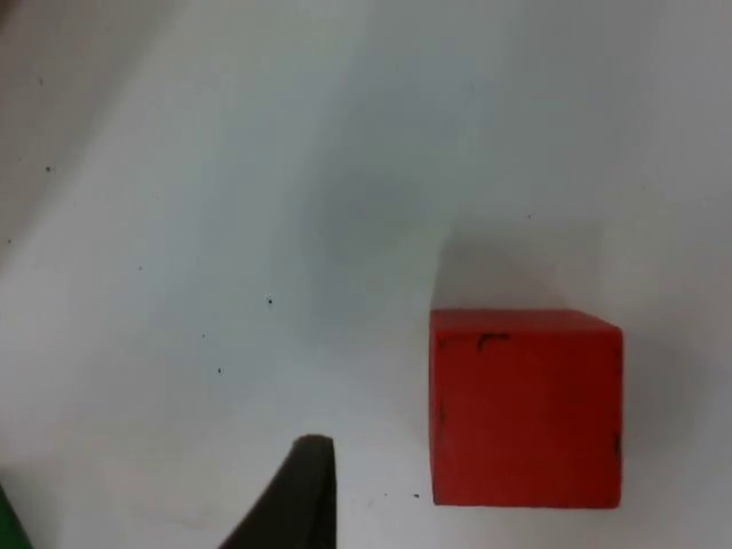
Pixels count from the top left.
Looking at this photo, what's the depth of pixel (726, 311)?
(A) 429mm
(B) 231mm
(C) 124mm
B
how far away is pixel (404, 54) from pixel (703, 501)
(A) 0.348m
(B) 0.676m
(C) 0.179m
C
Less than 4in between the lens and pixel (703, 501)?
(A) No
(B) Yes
A
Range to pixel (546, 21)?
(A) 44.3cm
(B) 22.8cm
B
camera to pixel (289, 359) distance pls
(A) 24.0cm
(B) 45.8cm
A
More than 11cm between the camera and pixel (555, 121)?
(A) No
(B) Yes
B
